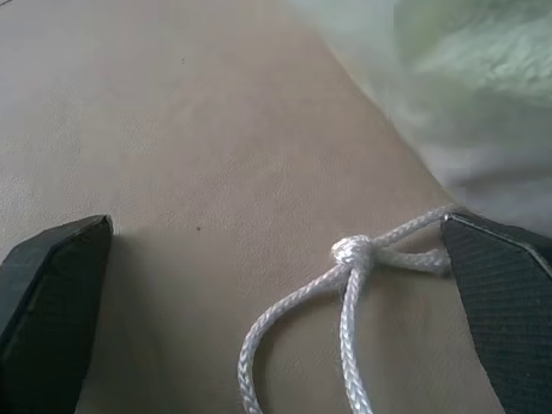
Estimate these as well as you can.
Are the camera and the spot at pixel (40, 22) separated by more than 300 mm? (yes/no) no
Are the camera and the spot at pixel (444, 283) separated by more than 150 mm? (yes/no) no
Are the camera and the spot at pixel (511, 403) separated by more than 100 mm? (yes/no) no
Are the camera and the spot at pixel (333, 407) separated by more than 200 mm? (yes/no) no
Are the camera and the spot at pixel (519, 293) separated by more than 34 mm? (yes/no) yes
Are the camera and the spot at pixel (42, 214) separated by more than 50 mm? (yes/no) yes
